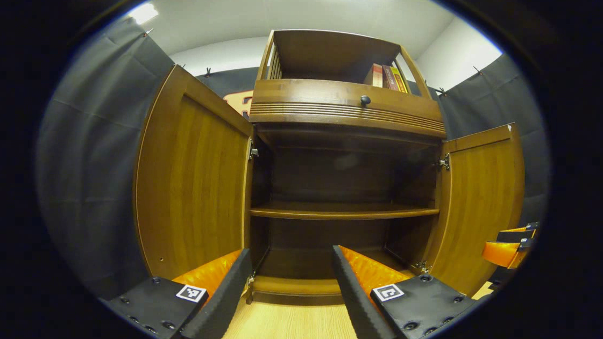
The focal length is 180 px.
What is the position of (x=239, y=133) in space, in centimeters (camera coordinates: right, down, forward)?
(-12.6, -8.4, 32.8)

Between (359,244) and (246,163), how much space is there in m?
0.696

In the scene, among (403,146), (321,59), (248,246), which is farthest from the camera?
(321,59)

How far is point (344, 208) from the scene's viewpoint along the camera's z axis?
0.493 meters

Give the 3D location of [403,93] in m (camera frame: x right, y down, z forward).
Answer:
(0.306, -0.255, 0.400)

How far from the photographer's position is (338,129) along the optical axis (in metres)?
0.404

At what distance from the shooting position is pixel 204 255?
0.662ft

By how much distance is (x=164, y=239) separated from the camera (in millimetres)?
126

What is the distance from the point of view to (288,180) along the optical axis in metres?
0.725

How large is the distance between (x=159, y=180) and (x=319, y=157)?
642 millimetres

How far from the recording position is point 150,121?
0.352ft

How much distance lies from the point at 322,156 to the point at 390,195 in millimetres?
388

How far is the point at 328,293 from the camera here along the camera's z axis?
399 mm

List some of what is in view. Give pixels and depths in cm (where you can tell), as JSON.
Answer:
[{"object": "floor", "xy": [291, 331]}, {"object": "shoe cabinet", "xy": [345, 192], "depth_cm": 72.9}]

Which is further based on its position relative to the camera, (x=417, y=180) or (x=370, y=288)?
(x=417, y=180)

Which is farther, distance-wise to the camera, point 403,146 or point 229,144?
point 403,146

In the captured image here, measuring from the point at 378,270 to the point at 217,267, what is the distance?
0.118 meters

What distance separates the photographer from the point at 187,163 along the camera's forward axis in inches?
7.05
